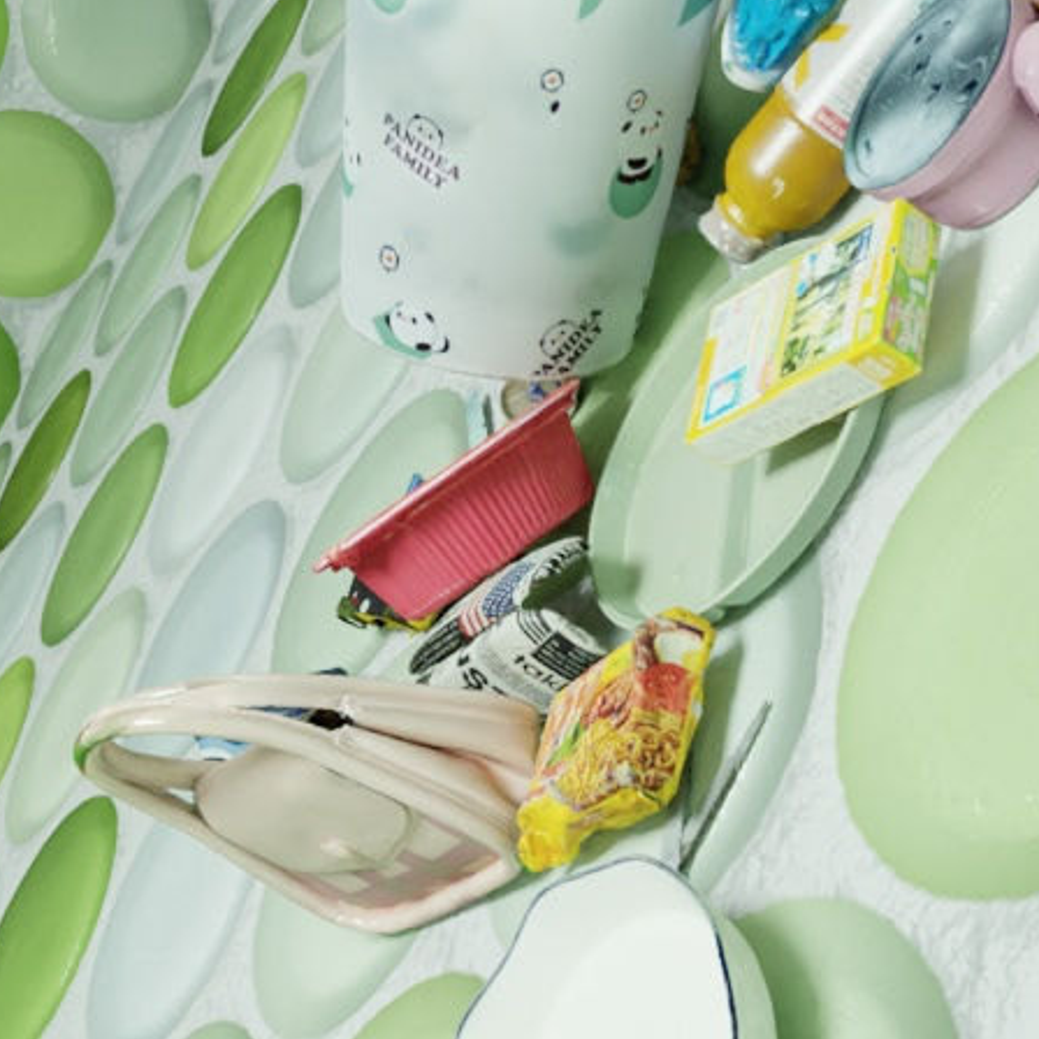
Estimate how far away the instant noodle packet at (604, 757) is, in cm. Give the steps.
Endpoints: (704, 619), (526, 870)
Physical span ≈ 15.1 cm
Span in the image = √((704 - 526)² + (870 - 619)²) = 308 px
Focal length ≈ 2130 px
Depth = focal length × physical span / span in the image = 2130 × 15.1 / 308 = 104.4 cm
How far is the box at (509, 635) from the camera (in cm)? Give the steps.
Endpoints: (420, 683), (582, 536)
Physical span ≈ 12.0 cm
Span in the image = √((582 - 420)² + (683 - 536)²) = 219 px
Depth = focal length × physical span / span in the image = 2130 × 12.0 / 219 = 116.7 cm
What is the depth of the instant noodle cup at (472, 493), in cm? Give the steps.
Endpoints: (340, 615), (579, 441)
Physical span ≈ 17.1 cm
Span in the image = √((579 - 340)² + (615 - 441)²) = 296 px
Depth = focal length × physical span / span in the image = 2130 × 17.1 / 296 = 123.1 cm
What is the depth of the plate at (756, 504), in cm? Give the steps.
Endpoints: (815, 241), (599, 588)
Physical span ≈ 21.3 cm
Span in the image = √((815 - 599)² + (588 - 241)²) = 409 px
Depth = focal length × physical span / span in the image = 2130 × 21.3 / 409 = 110.9 cm
